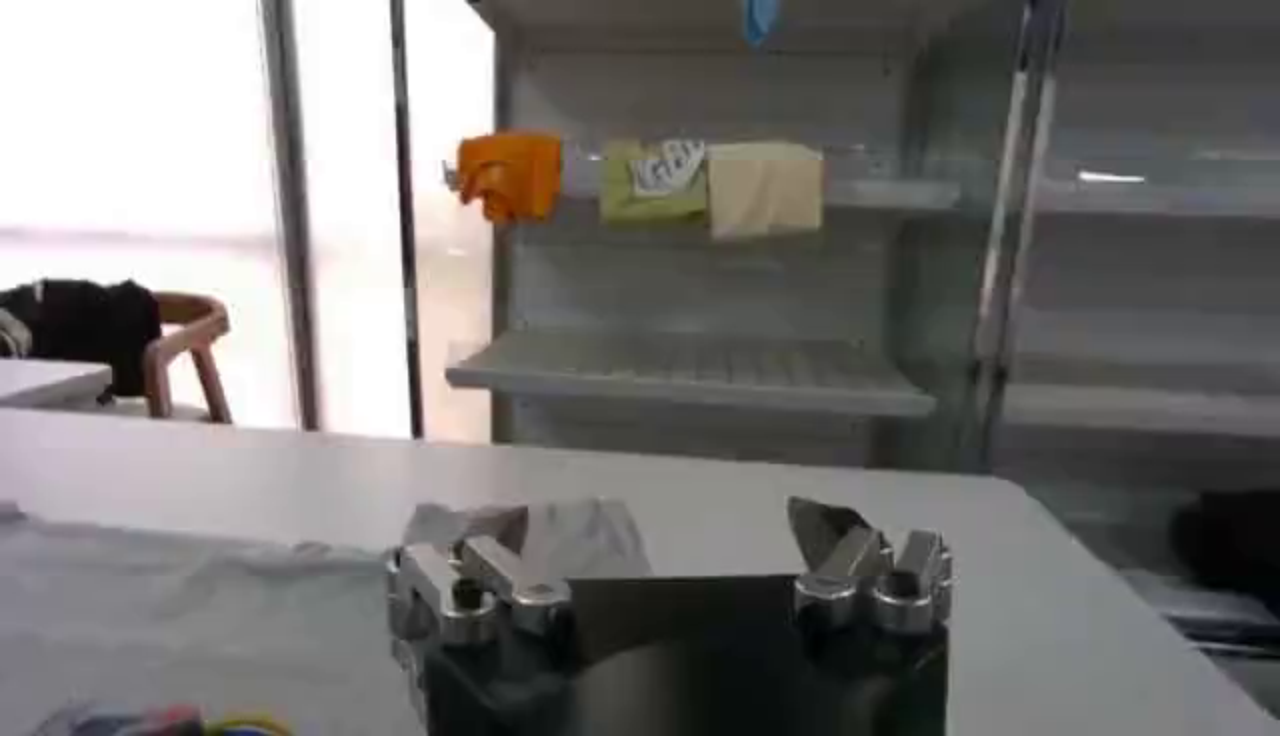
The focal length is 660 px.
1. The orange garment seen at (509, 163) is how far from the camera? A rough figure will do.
around 1118 mm
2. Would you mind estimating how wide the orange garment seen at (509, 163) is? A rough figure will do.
around 174 mm
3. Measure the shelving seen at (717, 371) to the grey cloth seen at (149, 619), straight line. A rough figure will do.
around 992 mm
